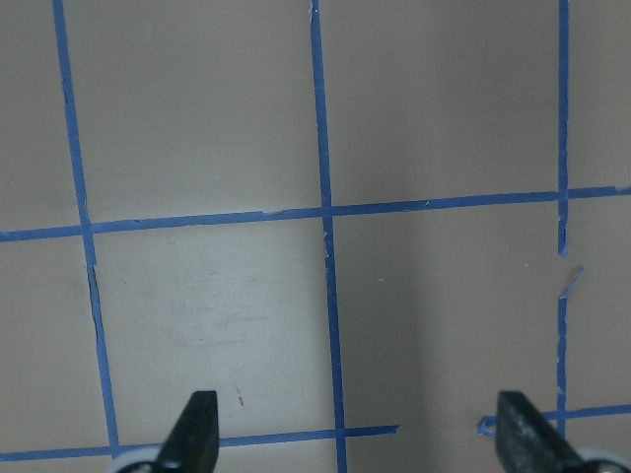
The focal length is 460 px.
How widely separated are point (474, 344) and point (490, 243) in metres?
0.11

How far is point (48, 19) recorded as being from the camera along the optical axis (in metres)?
0.43

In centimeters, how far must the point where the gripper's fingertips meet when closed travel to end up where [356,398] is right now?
35.0

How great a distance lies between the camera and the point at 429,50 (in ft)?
1.46

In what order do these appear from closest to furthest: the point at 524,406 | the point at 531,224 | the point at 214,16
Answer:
the point at 524,406 < the point at 214,16 < the point at 531,224

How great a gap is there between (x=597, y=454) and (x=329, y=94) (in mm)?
490

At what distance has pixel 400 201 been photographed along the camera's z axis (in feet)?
1.52

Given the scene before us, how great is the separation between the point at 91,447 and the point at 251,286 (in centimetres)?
24.9

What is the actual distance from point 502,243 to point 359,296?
157 mm

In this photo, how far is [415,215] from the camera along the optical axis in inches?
18.32

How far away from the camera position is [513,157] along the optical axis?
0.46 m

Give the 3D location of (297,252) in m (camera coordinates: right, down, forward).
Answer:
(-0.021, 0.015, 0.467)

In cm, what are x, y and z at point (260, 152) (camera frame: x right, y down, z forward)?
(-5.7, -8.5, 45.3)

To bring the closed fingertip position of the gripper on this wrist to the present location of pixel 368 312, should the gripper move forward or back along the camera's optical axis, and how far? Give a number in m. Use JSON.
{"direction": "forward", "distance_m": 0.317}

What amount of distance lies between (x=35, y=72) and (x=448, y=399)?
0.53m

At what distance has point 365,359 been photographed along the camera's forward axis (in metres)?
0.48

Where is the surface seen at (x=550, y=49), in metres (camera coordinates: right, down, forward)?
(0.228, -0.185, 0.447)

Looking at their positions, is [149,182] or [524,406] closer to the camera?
[524,406]

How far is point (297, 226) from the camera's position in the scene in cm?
46.3

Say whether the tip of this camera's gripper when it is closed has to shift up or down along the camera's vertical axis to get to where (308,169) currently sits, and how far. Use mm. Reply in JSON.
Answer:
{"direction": "up", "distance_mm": 126}

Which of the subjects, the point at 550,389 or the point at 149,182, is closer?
the point at 149,182

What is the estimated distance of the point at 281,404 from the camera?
489 millimetres

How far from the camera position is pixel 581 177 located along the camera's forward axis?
1.523 feet

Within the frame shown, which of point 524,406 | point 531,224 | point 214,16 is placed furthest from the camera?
point 531,224

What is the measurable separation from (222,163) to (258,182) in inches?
1.60

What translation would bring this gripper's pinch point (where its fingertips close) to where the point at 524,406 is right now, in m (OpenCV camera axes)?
(0.046, -0.009, -0.030)
